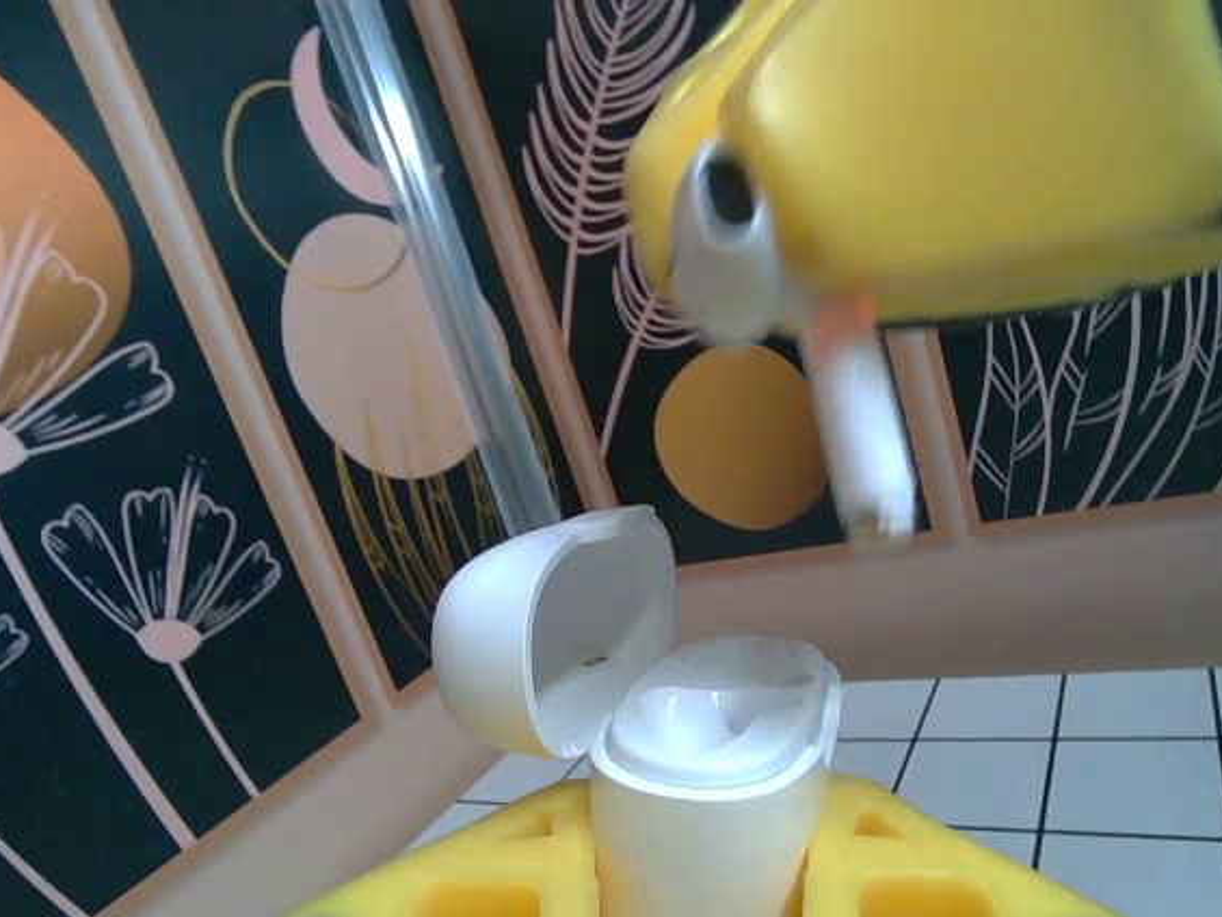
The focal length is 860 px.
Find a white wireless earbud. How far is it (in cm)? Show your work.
Location: (727, 264)
Edges: (727, 154), (727, 344)
Apparent size = 344 - 154 = 190 px
True size: about 1.4 cm
Depth = focal length * true size / apparent size = 860 * 1.4 / 190 = 6.3 cm
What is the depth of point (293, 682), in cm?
67.4
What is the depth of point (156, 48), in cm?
64.7
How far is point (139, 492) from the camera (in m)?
0.593
